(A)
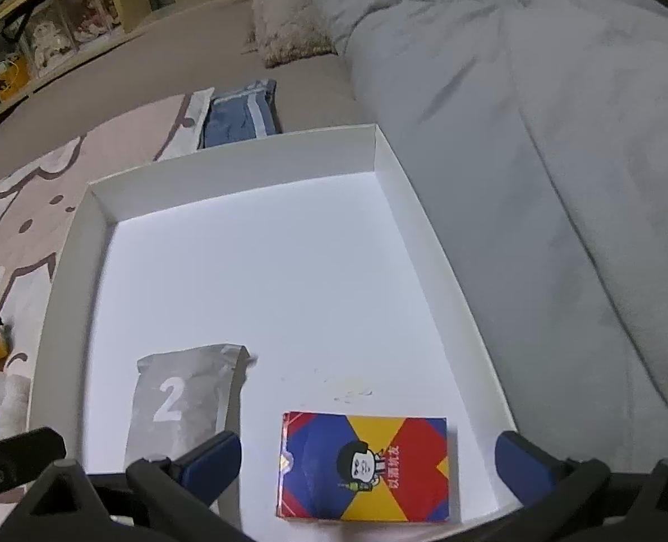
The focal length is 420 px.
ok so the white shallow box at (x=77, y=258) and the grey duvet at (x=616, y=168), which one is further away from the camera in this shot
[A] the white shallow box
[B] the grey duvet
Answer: A
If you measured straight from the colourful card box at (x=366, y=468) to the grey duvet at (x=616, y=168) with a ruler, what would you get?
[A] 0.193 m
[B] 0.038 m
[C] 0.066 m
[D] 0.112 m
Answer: A
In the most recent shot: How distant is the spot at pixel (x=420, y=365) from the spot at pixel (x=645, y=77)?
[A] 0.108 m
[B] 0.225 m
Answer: B
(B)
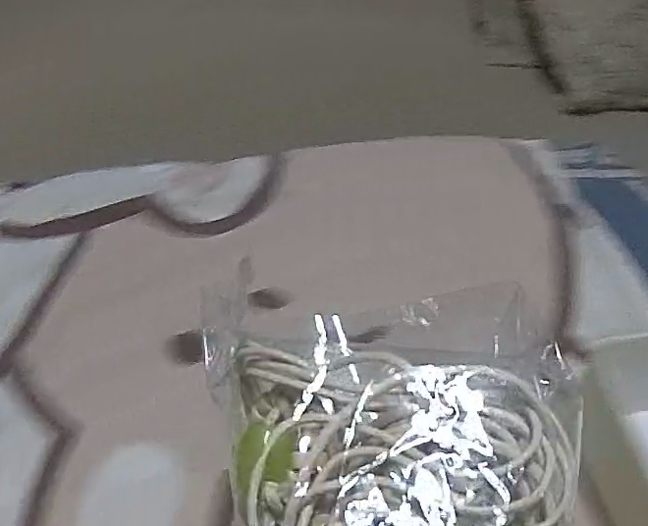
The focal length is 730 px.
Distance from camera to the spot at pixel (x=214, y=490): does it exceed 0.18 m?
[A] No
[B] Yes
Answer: B
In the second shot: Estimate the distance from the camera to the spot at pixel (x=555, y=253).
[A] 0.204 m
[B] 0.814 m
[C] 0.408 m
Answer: C
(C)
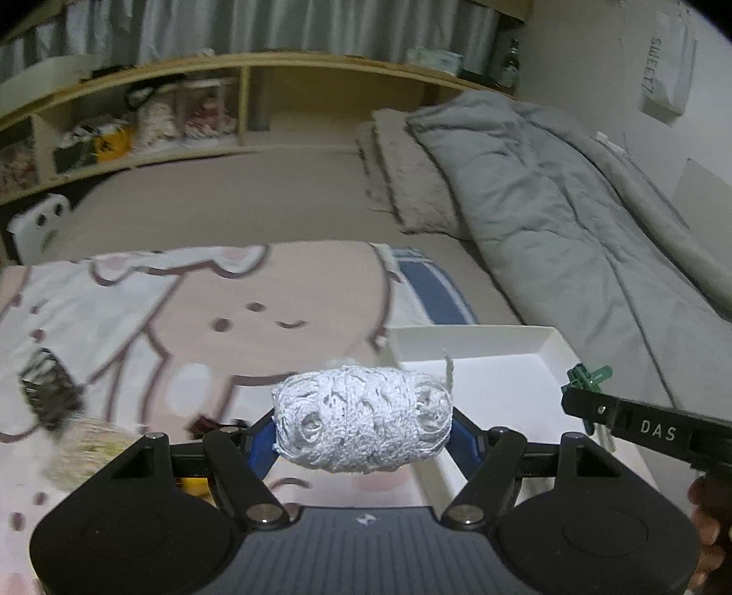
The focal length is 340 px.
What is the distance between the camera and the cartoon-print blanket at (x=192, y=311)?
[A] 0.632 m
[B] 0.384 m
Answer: B
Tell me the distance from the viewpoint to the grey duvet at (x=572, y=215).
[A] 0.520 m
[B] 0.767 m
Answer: A
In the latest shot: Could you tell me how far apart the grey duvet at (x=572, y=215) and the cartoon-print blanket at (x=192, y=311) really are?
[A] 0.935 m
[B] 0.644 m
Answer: B
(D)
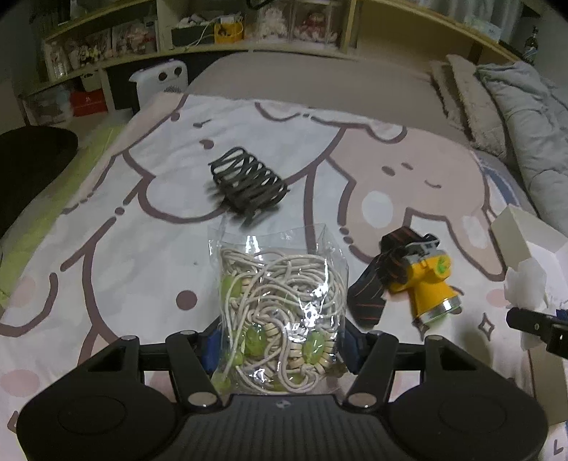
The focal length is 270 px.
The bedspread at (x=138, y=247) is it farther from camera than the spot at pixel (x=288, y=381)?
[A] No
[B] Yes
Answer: B
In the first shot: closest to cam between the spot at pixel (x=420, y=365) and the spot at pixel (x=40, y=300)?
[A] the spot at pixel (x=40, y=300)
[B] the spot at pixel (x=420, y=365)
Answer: B
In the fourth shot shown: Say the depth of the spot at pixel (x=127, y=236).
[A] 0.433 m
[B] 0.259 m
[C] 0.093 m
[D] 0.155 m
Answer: B
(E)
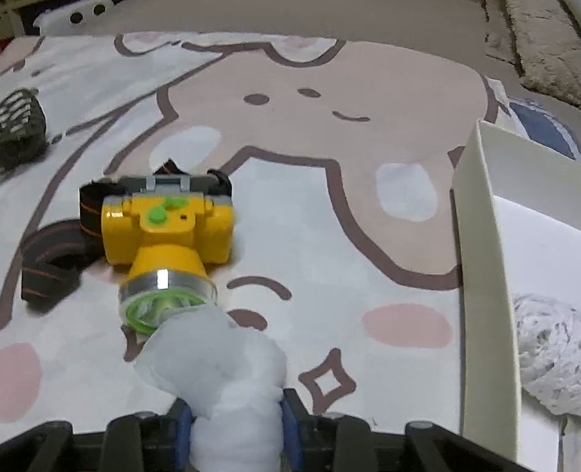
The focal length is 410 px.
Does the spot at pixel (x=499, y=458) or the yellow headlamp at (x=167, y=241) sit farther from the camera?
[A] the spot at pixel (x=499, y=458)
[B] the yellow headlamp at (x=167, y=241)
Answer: B
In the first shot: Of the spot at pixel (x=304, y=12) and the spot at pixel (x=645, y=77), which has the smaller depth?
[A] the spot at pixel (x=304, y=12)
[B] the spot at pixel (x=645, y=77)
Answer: B
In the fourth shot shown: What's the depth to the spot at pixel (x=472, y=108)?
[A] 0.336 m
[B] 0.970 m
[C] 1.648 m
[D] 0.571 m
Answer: D
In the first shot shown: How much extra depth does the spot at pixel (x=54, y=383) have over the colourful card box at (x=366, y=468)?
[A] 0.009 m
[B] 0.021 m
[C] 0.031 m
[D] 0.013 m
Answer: C
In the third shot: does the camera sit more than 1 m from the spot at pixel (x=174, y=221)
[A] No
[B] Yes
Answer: A
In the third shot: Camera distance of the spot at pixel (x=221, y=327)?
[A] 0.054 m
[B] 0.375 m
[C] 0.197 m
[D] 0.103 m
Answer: B
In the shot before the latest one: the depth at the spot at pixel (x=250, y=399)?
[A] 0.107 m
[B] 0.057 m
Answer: B
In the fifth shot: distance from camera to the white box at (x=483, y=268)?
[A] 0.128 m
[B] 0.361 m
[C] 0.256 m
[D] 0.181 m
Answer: D
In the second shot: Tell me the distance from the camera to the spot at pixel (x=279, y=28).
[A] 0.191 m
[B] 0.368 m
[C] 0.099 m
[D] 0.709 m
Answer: D
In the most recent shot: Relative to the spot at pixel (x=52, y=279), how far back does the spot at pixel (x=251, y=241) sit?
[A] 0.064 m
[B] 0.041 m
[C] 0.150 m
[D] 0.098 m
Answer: B
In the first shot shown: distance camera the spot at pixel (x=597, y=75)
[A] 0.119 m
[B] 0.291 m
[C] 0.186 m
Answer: C
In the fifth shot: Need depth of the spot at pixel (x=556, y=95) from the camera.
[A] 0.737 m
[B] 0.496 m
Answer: B
